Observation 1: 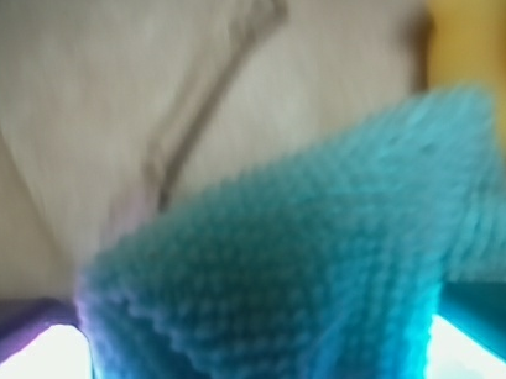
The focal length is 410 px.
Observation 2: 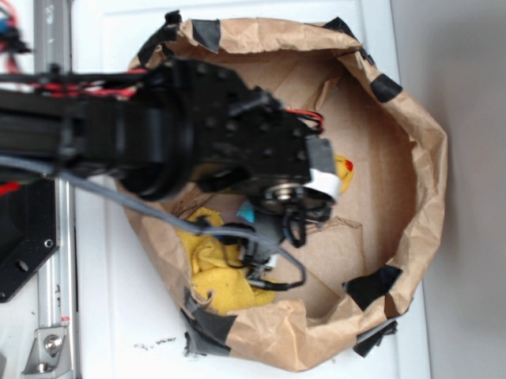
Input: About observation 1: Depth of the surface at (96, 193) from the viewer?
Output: 2.6 inches from the camera.
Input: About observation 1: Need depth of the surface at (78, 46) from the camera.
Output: Close to 2.6 inches.
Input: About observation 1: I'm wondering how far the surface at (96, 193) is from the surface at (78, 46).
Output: They're about 1.0 inches apart.
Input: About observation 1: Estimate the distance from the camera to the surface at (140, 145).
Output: That's 2.6 inches.
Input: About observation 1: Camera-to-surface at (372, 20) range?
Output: Roughly 2.6 inches from the viewpoint.
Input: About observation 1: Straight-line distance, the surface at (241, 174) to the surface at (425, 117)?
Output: roughly 1.2 inches
